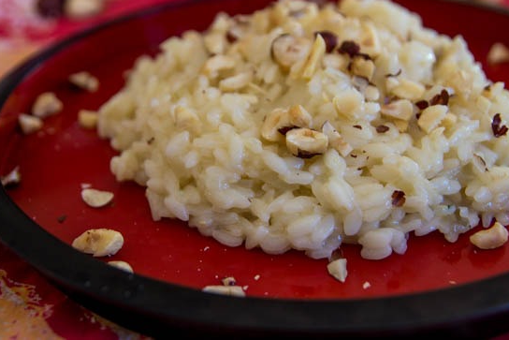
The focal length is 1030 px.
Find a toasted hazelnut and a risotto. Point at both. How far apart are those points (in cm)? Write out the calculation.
Toasted hazelnut: at (99, 242), depth: about 28.5 cm
Risotto: at (322, 128), depth: about 29.1 cm
Offset across the image: about 7.0 cm
Depth offset = 29.1 - 28.5 = 0.6 cm
Total distance = sqrt(offset across the image^2 + depth offset^2) = sqrt(7.0^2 + 0.6^2) = 7.0 cm
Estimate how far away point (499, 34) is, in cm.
39.2
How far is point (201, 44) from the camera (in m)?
0.34
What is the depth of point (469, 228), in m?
0.29
